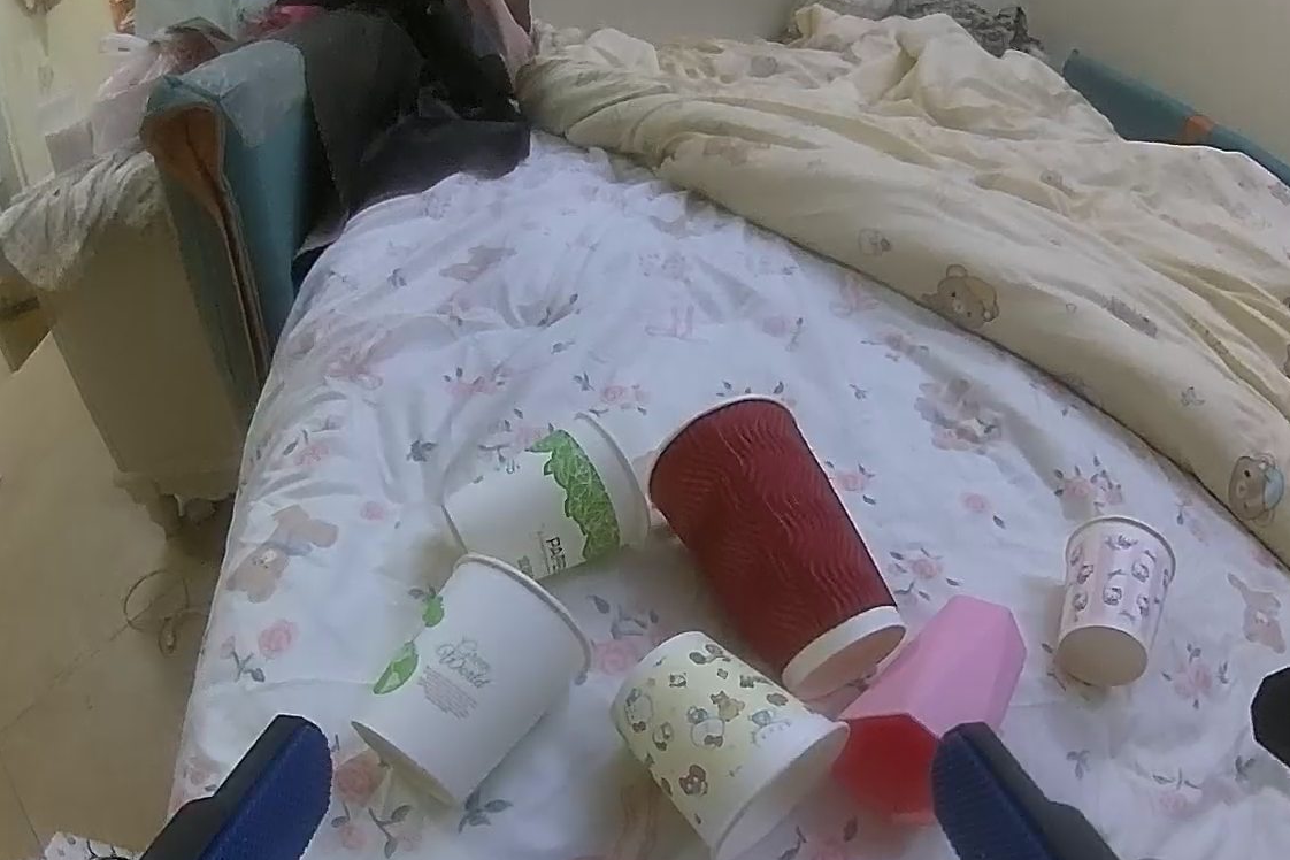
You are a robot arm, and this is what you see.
Q: Taking error as where the robot ended minus where it should be, in image x increasing rightward: if it should be at the red ribbed cup at column 742, row 488 but ended at the pink cup at column 953, row 675, is the error negative or positive?
A: Positive.
Q: Is the pink cup at column 953, row 675 the wrong answer to 'which is more to the left in this image, the pink cup at column 953, row 675 or the red ribbed cup at column 742, row 488?'
A: Yes.
